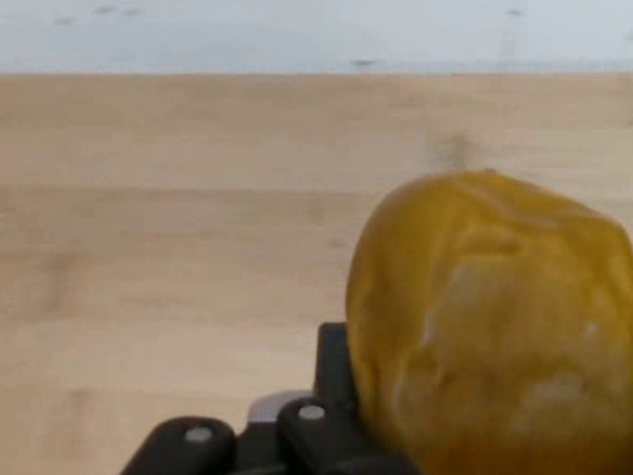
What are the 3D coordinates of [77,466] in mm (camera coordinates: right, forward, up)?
(-80, 326, -77)

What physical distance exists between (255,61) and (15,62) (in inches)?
4.31

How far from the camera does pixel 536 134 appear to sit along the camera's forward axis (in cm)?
35.0

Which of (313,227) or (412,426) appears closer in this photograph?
(412,426)

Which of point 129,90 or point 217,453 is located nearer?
point 217,453

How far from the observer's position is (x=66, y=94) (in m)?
0.38

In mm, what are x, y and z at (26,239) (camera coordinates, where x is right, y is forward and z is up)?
(-108, 357, -1)

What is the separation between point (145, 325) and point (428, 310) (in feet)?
0.71

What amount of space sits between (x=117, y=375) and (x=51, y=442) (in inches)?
1.20

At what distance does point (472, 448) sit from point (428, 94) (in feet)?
0.79

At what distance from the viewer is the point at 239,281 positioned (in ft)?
1.12

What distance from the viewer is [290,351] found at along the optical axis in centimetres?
33.0

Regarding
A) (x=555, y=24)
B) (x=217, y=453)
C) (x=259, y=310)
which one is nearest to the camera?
(x=217, y=453)

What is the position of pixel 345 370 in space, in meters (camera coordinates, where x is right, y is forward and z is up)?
(0.005, 0.153, -0.021)

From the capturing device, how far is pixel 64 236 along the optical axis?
1.168ft

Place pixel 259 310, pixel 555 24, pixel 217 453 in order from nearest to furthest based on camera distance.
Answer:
pixel 217 453 → pixel 259 310 → pixel 555 24

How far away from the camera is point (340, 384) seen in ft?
0.49

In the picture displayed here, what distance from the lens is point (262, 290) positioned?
0.34 metres

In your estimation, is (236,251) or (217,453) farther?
(236,251)

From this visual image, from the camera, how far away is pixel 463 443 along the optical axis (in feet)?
0.45

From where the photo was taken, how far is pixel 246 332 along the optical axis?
0.34 m

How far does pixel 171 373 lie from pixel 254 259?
4.9 centimetres
